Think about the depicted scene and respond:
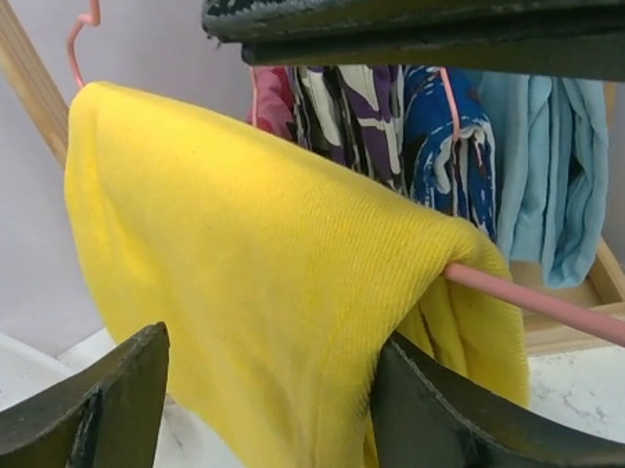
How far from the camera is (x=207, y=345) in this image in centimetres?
21.3

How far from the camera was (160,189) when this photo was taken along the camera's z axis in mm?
208

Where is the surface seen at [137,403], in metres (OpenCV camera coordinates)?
(-0.037, 0.036, 0.111)

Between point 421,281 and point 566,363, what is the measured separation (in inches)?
21.54

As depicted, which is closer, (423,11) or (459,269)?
(423,11)

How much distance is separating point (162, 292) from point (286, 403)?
3.91 inches

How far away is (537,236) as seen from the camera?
19.68 inches

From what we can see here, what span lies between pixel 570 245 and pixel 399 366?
1.452ft

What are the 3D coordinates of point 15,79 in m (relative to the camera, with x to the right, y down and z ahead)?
(-0.275, -0.144, 0.491)

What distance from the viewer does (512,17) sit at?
7.7cm

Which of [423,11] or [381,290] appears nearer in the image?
[423,11]

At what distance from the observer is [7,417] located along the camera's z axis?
0.082 meters

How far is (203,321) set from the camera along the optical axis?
0.206m

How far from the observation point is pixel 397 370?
0.374 ft

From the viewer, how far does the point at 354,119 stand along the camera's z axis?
0.412m

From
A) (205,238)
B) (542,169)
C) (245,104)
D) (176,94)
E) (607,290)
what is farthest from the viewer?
(245,104)

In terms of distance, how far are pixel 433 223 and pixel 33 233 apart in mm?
688

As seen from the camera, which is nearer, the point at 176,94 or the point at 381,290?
the point at 381,290

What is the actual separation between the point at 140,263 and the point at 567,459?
0.220 m

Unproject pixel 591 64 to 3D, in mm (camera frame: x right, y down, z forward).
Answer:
(41, -25, 86)

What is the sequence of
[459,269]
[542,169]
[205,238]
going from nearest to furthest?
[459,269] → [205,238] → [542,169]

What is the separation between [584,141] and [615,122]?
21.2 centimetres

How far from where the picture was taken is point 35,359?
2.103 feet
